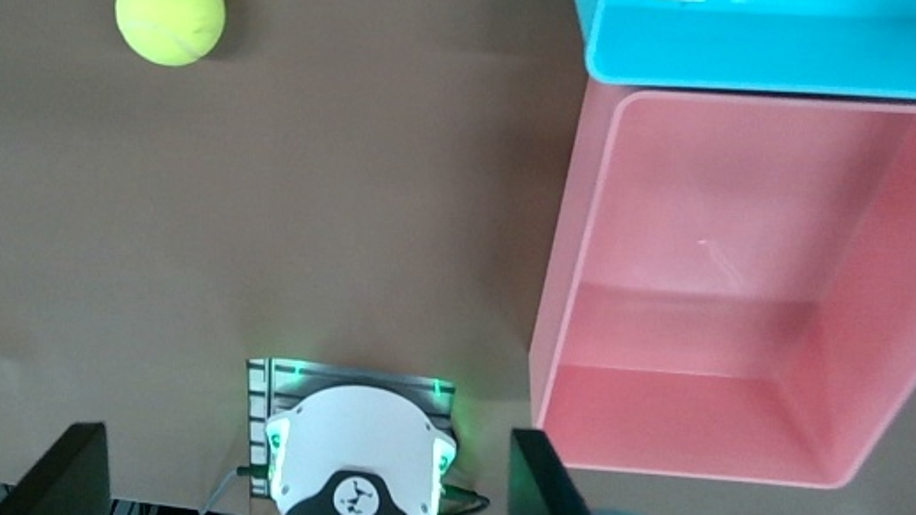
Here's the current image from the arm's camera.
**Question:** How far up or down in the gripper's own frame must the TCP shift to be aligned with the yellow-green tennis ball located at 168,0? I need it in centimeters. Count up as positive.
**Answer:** 14.5

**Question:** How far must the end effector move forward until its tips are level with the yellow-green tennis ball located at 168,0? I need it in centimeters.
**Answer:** 26.2

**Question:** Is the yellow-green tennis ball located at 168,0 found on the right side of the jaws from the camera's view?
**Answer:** nope

